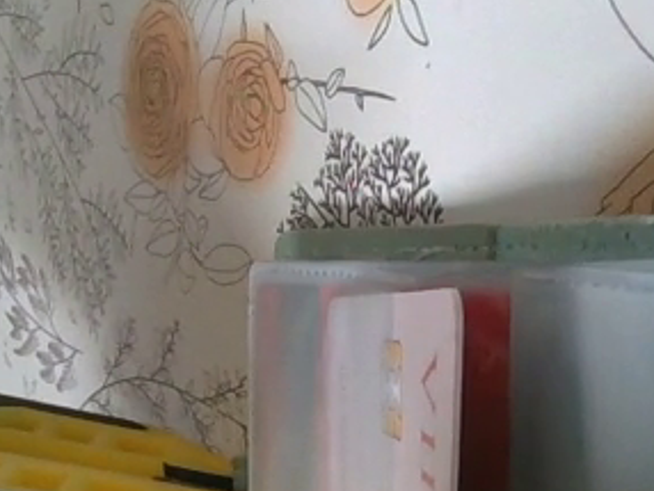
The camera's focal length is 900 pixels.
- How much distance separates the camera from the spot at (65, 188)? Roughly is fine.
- It's about 26 cm away.
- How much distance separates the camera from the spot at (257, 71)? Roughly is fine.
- It's about 17 cm away.
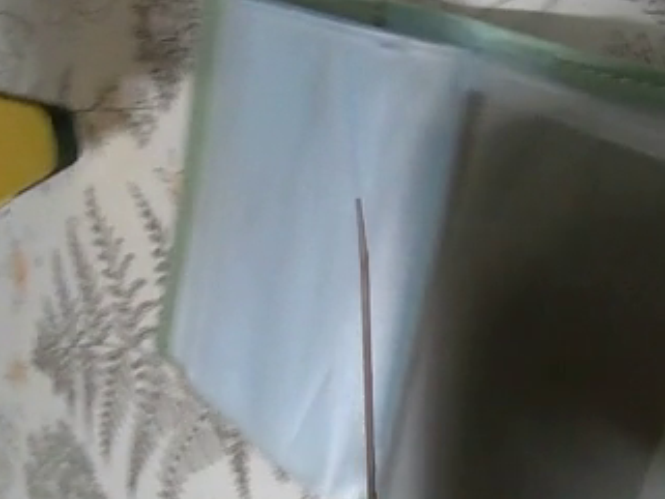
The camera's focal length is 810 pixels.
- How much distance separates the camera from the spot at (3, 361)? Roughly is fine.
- It's about 34 cm away.
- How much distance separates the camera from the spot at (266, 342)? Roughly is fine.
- It's about 17 cm away.
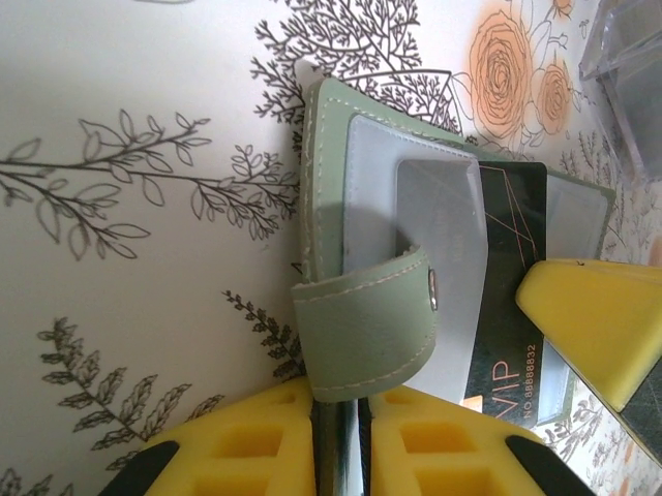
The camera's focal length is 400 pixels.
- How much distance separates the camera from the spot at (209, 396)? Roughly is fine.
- It's about 8 cm away.
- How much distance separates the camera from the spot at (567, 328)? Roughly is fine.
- It's about 11 cm away.
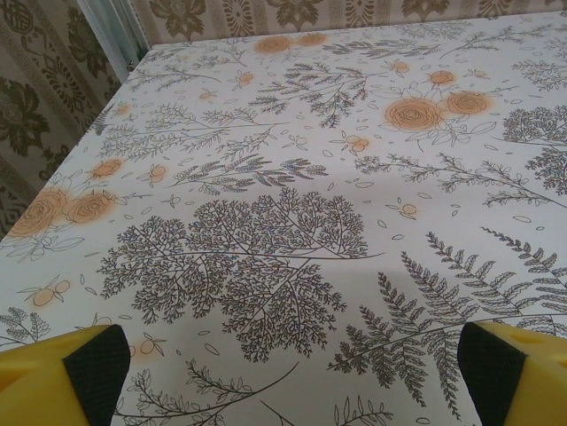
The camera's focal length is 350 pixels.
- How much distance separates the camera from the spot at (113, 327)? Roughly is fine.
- It's about 9 cm away.
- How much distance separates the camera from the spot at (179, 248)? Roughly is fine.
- It's about 20 cm away.
